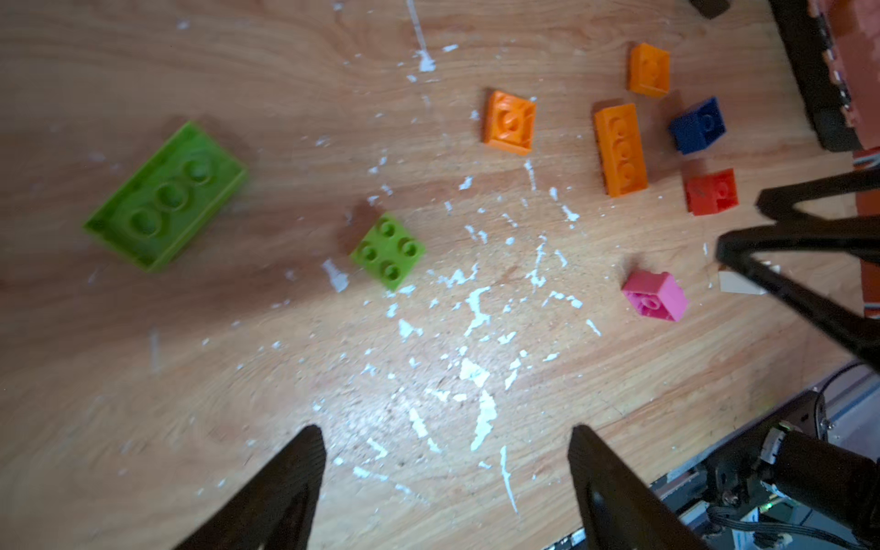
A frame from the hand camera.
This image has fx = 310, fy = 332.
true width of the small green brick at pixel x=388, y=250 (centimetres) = 3.2
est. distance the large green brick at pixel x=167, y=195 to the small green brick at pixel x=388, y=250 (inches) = 4.3
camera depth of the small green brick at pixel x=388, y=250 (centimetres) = 17.6
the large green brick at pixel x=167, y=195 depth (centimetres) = 15.0
